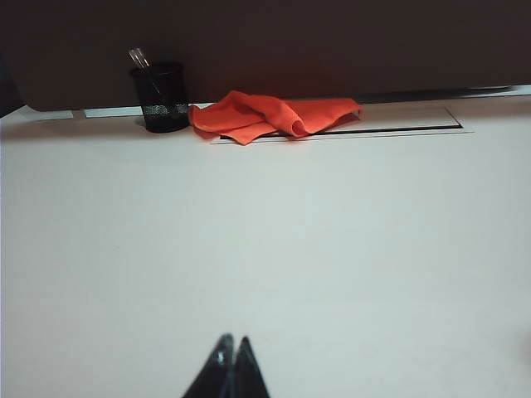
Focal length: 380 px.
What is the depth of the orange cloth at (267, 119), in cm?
66.0
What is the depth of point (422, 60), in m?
0.630
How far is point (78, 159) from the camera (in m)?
0.586
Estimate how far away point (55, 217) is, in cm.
44.5
